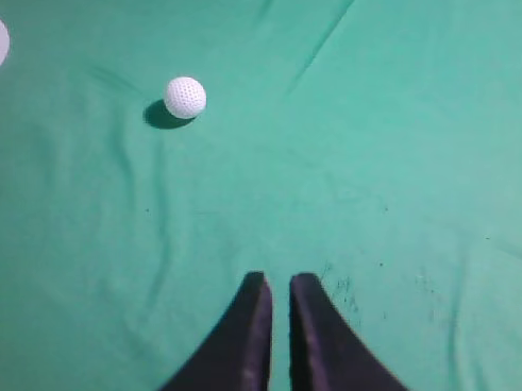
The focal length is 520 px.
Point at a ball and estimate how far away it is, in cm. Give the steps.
Location: (185, 99)
Endpoints: (164, 97), (205, 97)
Size in pixels = 205 - 164 = 41 px
Real size ≈ 3.9 cm
Distance from the camera = focal length · real size / size in pixels = 520 · 3.9 / 41 = 49.5 cm
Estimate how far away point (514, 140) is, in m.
0.492
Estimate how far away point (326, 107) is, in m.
0.524
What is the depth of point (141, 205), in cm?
46.4
